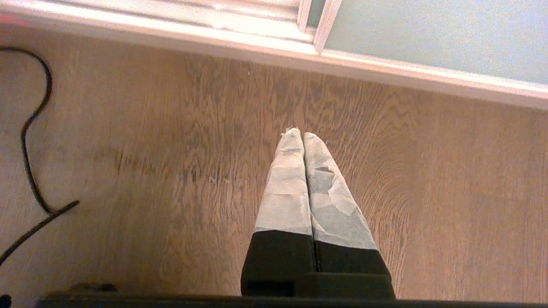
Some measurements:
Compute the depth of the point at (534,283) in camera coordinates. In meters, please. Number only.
0.631
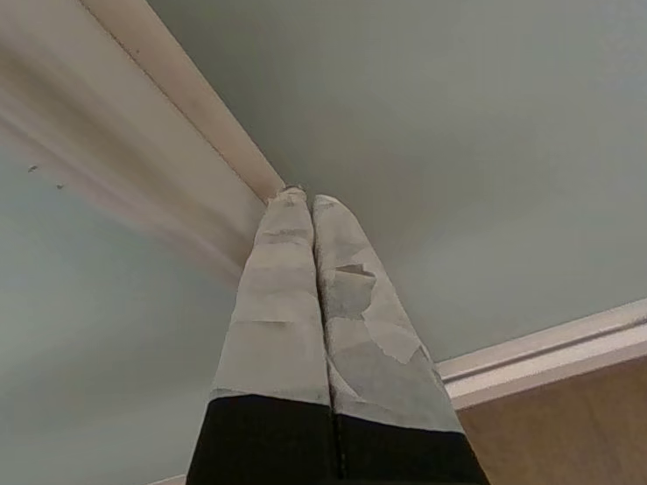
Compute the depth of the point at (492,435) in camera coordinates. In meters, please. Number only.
0.780
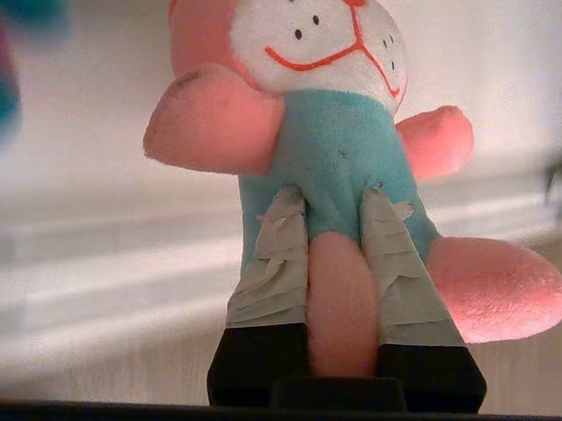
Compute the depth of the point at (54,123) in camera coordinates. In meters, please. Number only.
0.233
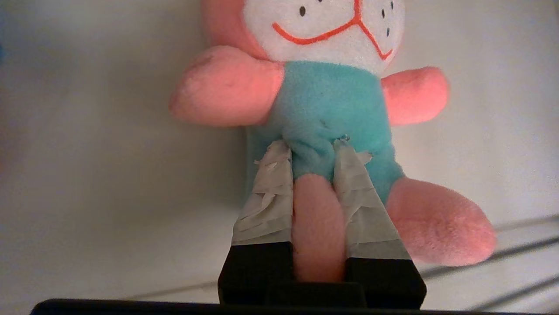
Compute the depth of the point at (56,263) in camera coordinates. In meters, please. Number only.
0.146
